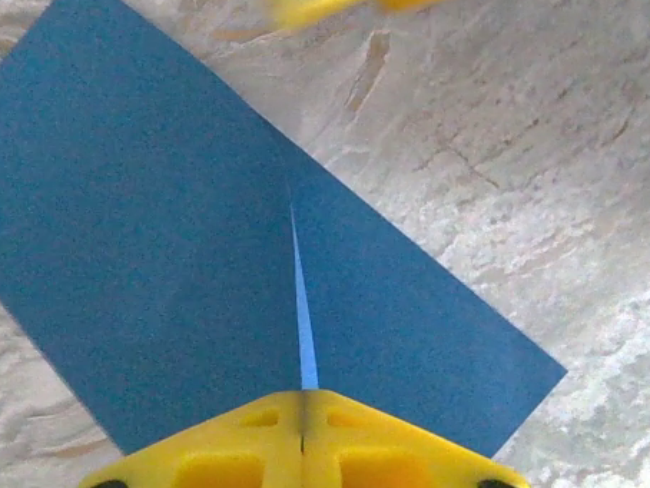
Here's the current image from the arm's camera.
[request] Depth of the counter at pixel (x=600, y=213) from the viewer in inches?
[reply] around 5.6 in
[request] Let me know the depth of the spot at pixel (x=271, y=208). [inches]
[reply] around 6.2 in
[request] Can you measure the spot at pixel (x=360, y=369) to the counter at pixel (x=600, y=213) in inches?
[reply] around 2.8 in
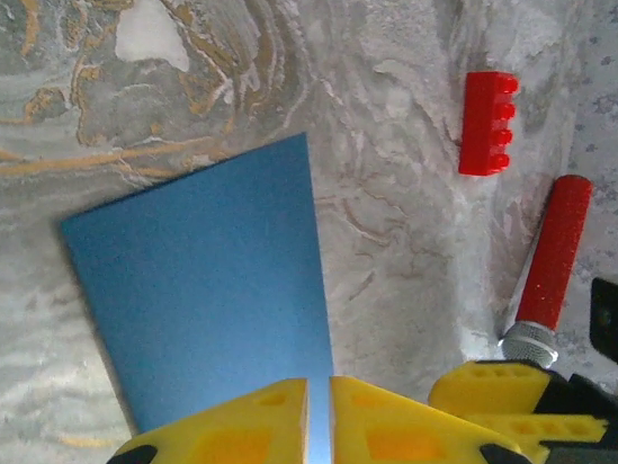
[request] Depth of the paper at pixel (x=204, y=269) from the viewer in inches?
[reply] around 5.6 in
[request] Let me know the depth of the spot at pixel (x=243, y=382). [inches]
[reply] around 6.6 in
[request] Can you measure the spot at pixel (x=354, y=266) to the paper at pixel (x=204, y=269) in inches?
[reply] around 3.5 in
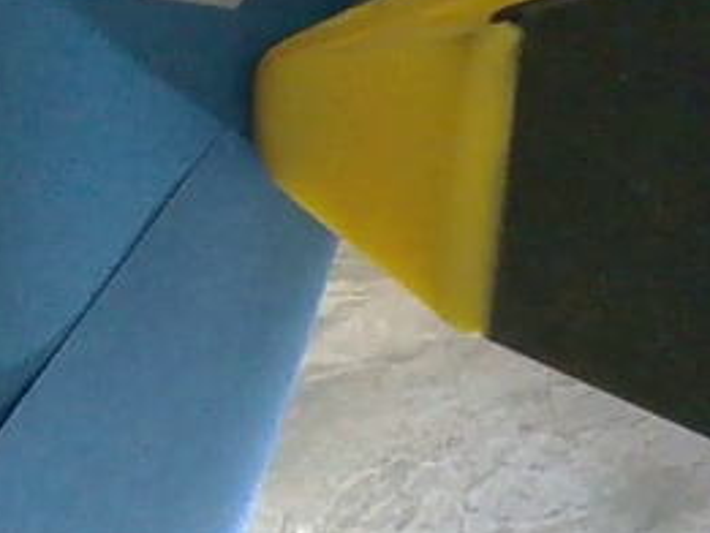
[request] Depth of the spot at pixel (x=115, y=169) from the viewer in inches?
[reply] around 4.9 in
[request] Let me know the depth of the spot at pixel (x=303, y=278). [inches]
[reply] around 5.9 in
[request] Can you measure the spot at pixel (x=36, y=460) to the paper at pixel (x=69, y=398) in inches?
[reply] around 0.3 in
